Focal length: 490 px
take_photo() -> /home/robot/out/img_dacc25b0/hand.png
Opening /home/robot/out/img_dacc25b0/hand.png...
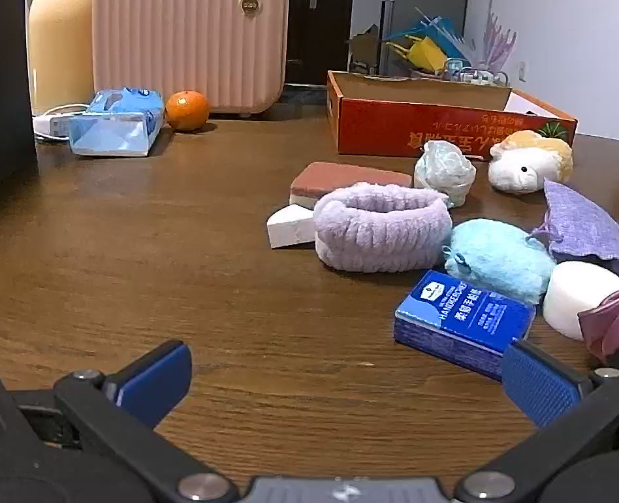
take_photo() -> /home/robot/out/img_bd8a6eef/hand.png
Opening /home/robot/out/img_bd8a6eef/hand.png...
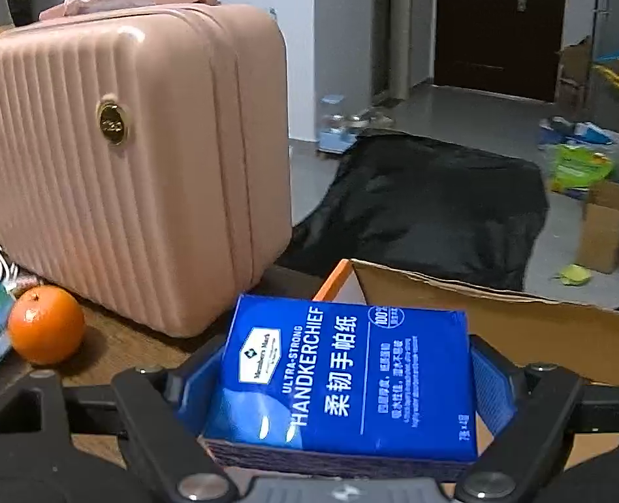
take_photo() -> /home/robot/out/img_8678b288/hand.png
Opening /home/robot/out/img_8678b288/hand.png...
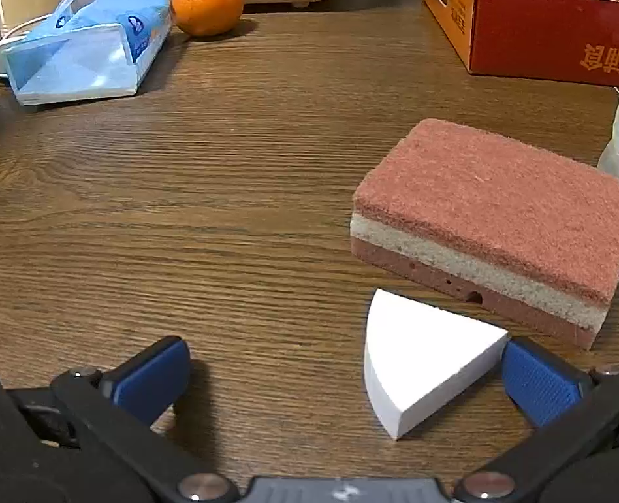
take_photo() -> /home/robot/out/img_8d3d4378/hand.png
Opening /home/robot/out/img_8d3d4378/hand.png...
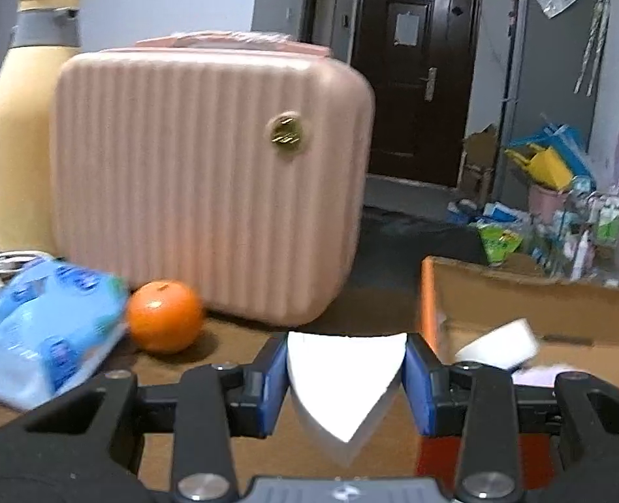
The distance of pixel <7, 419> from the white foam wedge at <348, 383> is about 28.5 centimeters.
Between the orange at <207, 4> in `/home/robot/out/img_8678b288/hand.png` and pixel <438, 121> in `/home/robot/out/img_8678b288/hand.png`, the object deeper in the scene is the orange at <207, 4> in `/home/robot/out/img_8678b288/hand.png`.
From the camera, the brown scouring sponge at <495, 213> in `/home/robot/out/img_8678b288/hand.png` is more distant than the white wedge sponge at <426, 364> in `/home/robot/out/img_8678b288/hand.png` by 2.8 centimeters.
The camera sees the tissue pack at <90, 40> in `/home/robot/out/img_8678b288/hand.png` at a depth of 28.4 centimeters.
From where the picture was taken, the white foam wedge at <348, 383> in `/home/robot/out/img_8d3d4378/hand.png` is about 12.4 centimeters away.
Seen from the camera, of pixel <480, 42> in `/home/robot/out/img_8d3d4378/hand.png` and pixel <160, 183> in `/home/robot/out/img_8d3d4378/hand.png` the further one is pixel <480, 42> in `/home/robot/out/img_8d3d4378/hand.png`.
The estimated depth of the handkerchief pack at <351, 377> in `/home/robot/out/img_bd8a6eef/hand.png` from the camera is 12.8 centimeters.
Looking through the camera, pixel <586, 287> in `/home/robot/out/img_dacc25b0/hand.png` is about 28.2 centimeters away.
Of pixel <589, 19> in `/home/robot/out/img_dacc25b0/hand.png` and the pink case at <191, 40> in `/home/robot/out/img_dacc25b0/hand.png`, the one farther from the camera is pixel <589, 19> in `/home/robot/out/img_dacc25b0/hand.png`.
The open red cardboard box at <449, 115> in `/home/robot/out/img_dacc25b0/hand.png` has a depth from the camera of 56.9 centimeters.
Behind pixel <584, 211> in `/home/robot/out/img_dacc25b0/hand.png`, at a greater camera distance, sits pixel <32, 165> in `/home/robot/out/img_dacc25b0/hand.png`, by 16.9 centimeters.
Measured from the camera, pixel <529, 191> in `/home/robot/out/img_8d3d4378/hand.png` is 261.0 centimeters away.
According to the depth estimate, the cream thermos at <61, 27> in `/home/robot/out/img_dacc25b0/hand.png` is 65.9 centimeters from the camera.
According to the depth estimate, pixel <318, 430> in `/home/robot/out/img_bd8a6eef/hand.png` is 11.7 centimeters from the camera.
